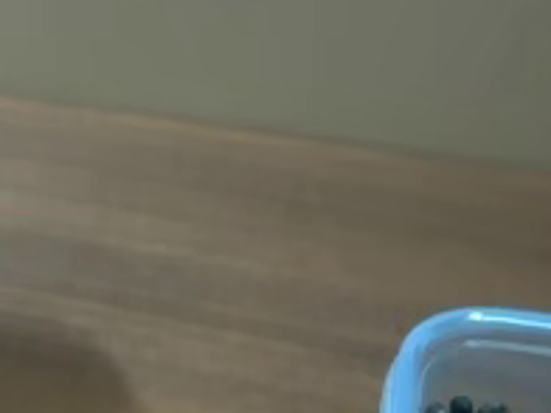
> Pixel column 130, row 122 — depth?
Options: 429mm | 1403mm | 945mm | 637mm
637mm
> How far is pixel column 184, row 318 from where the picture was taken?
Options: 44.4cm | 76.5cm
44.4cm
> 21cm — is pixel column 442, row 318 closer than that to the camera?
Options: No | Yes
No
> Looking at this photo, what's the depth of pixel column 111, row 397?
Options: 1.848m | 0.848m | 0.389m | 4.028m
0.389m
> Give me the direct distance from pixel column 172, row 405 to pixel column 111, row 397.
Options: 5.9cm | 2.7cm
2.7cm
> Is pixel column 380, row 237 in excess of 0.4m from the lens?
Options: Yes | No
Yes
